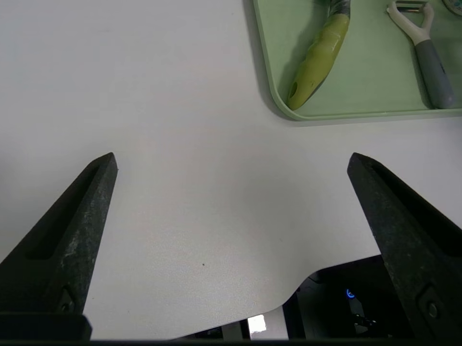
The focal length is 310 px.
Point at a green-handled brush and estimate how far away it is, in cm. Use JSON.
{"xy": [315, 67], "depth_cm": 29.5}
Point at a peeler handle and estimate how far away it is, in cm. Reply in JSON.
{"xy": [439, 88], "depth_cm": 35.6}
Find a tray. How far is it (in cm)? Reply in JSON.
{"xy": [373, 84], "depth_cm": 34.9}
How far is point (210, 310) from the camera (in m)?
0.255
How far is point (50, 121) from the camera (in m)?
0.244
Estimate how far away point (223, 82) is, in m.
0.294
